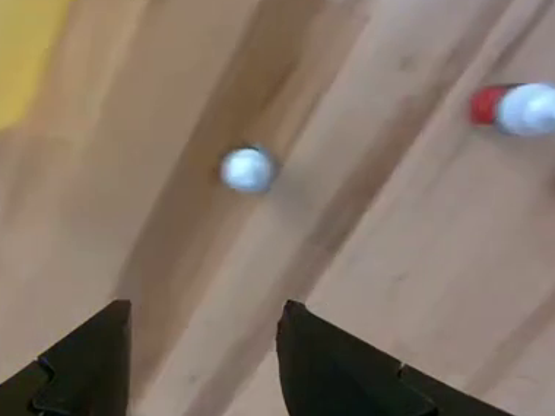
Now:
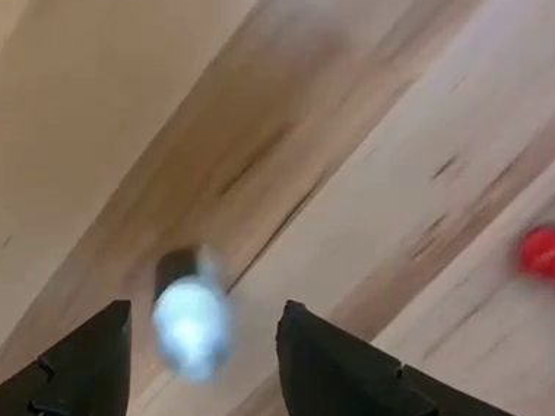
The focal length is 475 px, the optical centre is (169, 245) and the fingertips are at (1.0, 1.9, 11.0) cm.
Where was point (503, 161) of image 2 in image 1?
[448, 49]
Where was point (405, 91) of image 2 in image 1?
[367, 22]
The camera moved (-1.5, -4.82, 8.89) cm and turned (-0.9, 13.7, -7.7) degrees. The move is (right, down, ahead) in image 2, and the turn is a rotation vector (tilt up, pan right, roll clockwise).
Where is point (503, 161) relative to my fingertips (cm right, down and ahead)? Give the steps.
In image 1: (448, 49)
Lens distortion: small
Without the rotation = (448, 49) rotated by (0.9, -13.7, 7.7) degrees = (334, 90)
Parallax in x = 334 - 503 = -169 px
Pixels from centre = 334 - 169 = 165 px
Depth = (focal length · move right - pixels from centre · move ahead) / parallax = (475 · (-1.5) - 165 · 8.89) / (-169) = (-712.5 - 1466.85) / (-169) = -2179.35 / (-169) = 12.9 cm
Right of the camera = (x - centre x) · depth / focal length = (503 - 169) · 12.9 / 475 = 9.1 cm
Down from the camera = (y - centre y) · depth / focal length = (161 - 245) · 12.9 / 475 = -2.3 cm
From the fingertips = (right, down, depth) - fingertips = (9.1, -2.3, 12.9) - (1.0, 1.9, 11.0) = (8.1, -4.2, 1.9) cm
Is that point where the fingertips would close? no
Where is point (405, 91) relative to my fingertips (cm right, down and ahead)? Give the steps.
In image 1: (367, 22)
Lens distortion: small
Without the rotation = (367, 22) rotated by (0.9, -13.7, 7.7) degrees = (271, 49)
Parallax in x = 271 - 405 = -134 px
Pixels from centre = 271 - 169 = 102 px
Depth = (focal length · move right - pixels from centre · move ahead) / parallax = (475 · (-1.5) - 102 · 8.89) / (-134) = (-712.5 - 906.78) / (-134) = -1619.28 / (-134) = 12.1 cm
Right of the camera = (x - centre x) · depth / focal length = (405 - 169) · 12.1 / 475 = 6.0 cm
Down from the camera = (y - centre y) · depth / focal length = (91 - 245) · 12.1 / 475 = -3.9 cm
From the fingertips = (right, down, depth) - fingertips = (6.0, -3.9, 12.1) - (1.0, 1.9, 11.0) = (5.0, -5.8, 1.1) cm
Is that point where the fingertips would close? no
